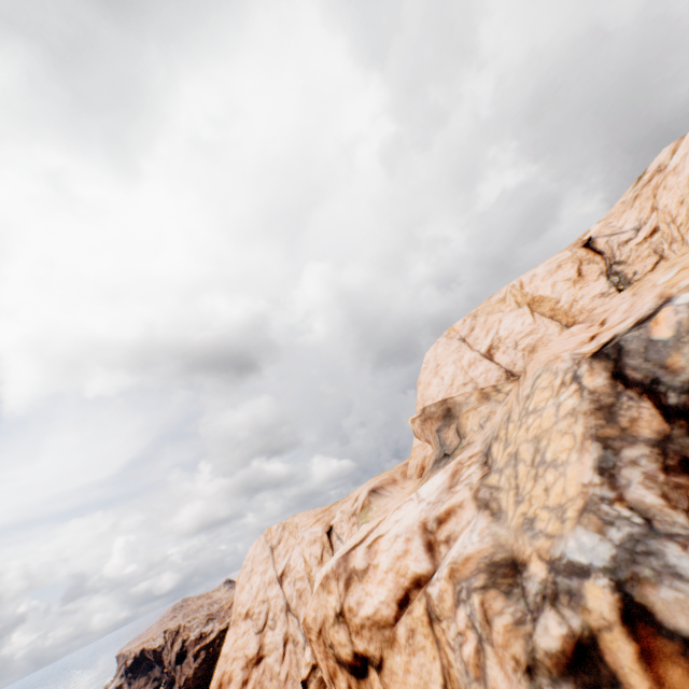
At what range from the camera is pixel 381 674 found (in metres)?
13.6

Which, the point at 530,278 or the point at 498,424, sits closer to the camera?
the point at 498,424

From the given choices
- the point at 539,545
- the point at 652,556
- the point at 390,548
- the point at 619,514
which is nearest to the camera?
the point at 652,556

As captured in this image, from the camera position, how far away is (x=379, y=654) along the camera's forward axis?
13.8m

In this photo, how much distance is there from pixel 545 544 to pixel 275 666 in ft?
148

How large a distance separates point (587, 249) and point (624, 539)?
85.5 ft

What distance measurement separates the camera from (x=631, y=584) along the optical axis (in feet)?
25.4

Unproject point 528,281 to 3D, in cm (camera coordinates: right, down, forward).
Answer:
(1668, -572, 3131)

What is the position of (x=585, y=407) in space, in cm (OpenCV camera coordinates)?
(754, 197, 1079)

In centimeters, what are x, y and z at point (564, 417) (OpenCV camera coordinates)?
(724, 239, 1134)

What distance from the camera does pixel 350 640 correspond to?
1484 centimetres

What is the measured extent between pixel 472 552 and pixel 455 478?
3.97 metres

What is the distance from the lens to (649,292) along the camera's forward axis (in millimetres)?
13117

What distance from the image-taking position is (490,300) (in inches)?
1527

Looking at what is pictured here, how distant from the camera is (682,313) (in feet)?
33.2

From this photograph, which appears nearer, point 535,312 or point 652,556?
point 652,556

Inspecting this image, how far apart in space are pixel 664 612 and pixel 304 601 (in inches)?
1657

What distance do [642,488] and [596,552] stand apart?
2048mm

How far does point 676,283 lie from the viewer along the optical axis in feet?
39.3

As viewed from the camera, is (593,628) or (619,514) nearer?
(593,628)

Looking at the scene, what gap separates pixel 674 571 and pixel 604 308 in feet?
37.1

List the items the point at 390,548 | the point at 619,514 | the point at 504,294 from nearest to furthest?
the point at 619,514 → the point at 390,548 → the point at 504,294

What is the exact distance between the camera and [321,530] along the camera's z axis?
3956cm
